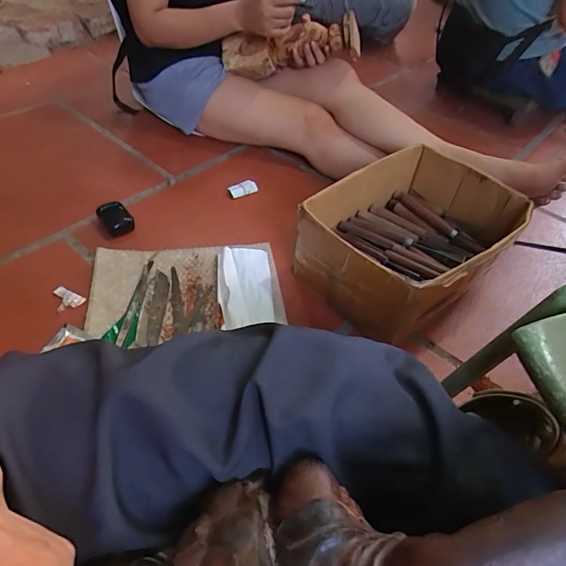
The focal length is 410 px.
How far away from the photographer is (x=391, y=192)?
0.780 m

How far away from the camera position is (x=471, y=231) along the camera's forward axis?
71.2 centimetres

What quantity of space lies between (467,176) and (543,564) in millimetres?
630

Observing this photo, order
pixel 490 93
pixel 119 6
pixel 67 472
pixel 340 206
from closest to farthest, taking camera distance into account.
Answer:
pixel 67 472
pixel 340 206
pixel 119 6
pixel 490 93

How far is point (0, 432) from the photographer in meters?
0.268

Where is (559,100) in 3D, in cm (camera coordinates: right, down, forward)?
(73.0, -48.3, 107.9)

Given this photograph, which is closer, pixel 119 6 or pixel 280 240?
pixel 280 240

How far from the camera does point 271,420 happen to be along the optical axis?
0.277 metres

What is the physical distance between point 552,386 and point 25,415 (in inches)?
14.89

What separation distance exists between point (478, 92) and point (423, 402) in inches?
42.97

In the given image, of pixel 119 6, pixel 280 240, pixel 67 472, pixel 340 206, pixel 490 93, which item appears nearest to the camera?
pixel 67 472

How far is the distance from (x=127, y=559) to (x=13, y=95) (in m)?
1.272

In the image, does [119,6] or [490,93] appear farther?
[490,93]

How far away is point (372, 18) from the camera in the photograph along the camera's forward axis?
134.1 cm

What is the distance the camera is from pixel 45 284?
662 mm

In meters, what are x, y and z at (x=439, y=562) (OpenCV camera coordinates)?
(0.077, 0.137, 0.201)

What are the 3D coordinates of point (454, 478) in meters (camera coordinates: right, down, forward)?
(0.130, 0.148, 0.309)

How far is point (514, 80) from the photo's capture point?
3.451ft

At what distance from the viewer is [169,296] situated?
669 mm

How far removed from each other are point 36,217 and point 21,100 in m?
0.519

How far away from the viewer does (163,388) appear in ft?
0.924

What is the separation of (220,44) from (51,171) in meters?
0.473

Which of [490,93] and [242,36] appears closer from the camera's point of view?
[242,36]
